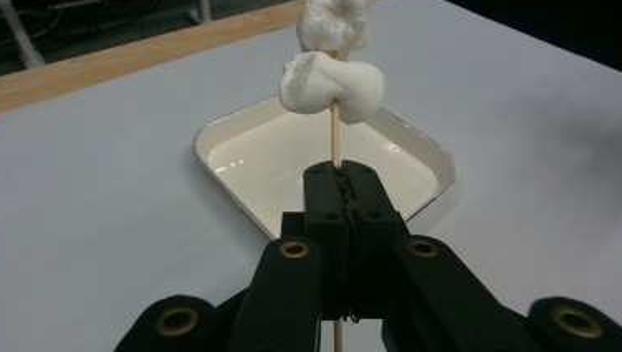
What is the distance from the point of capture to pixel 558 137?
1.078ft

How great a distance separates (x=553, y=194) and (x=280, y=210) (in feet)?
0.689

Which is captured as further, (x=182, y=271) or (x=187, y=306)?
(x=182, y=271)

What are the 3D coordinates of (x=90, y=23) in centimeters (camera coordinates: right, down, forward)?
(-105.7, -72.8, 168.9)

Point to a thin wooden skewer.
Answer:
(334, 137)

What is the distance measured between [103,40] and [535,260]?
1875mm

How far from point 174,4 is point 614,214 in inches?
84.48

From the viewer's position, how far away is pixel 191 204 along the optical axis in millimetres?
239

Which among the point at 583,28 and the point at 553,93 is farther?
the point at 583,28

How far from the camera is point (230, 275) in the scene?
206 mm

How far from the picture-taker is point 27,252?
20.3 centimetres

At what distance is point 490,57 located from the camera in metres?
0.428

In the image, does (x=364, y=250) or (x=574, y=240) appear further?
(x=574, y=240)

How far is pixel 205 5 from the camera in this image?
1.707 m

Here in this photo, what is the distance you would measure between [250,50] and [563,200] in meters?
0.319

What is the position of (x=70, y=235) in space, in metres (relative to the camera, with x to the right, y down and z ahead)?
(-0.147, 0.036, 0.214)

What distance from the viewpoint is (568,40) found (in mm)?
771

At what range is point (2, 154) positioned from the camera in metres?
0.254
